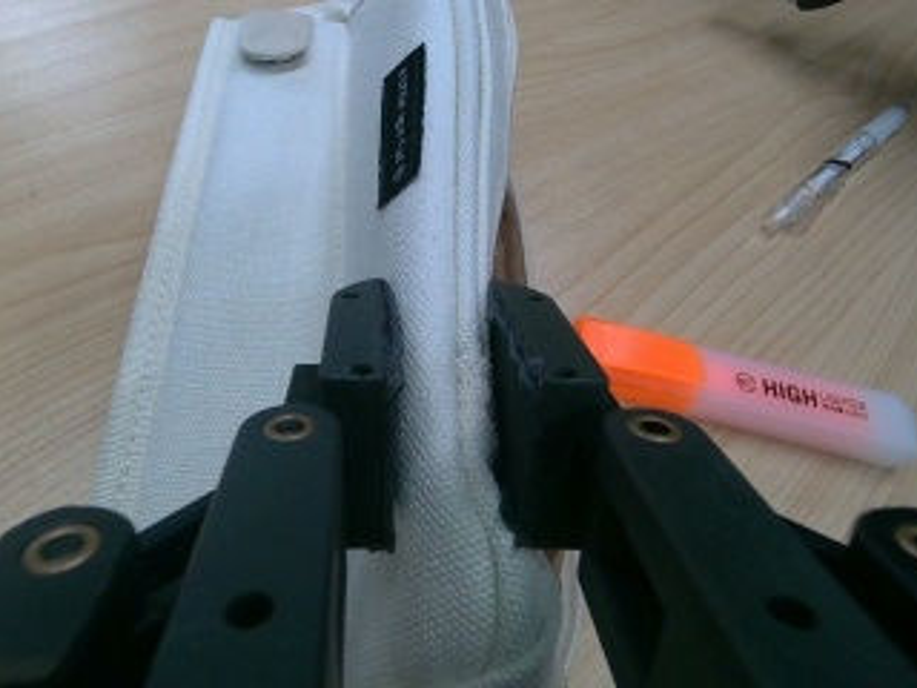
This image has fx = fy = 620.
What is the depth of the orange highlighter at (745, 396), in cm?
20.7
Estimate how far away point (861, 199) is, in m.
0.285
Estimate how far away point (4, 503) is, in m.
0.155
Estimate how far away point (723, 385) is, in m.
0.200
